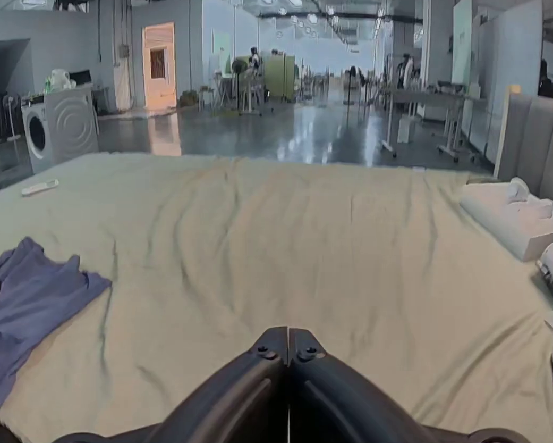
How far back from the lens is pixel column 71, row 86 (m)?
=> 2.365
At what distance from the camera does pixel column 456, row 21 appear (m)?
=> 3.179
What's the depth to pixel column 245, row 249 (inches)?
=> 23.2
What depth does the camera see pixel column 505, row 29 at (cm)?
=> 215.9
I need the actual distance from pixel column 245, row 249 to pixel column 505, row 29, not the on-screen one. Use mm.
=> 3615
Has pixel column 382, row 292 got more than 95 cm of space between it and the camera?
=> no
